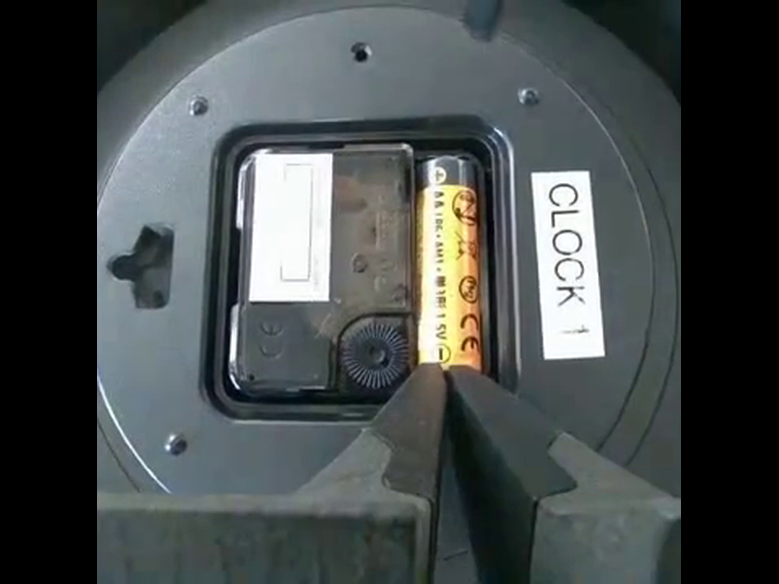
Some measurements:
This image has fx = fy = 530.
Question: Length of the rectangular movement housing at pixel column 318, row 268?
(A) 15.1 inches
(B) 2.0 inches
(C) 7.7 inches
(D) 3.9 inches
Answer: (B)

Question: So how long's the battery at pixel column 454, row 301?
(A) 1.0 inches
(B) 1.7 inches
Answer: (B)

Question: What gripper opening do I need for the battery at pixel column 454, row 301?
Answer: 0.5 inches.

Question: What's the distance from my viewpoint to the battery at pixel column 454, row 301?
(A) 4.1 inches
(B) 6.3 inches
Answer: (A)

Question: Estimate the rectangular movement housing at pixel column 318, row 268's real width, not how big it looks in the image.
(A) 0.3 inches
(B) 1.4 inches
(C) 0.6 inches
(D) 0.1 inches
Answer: (B)

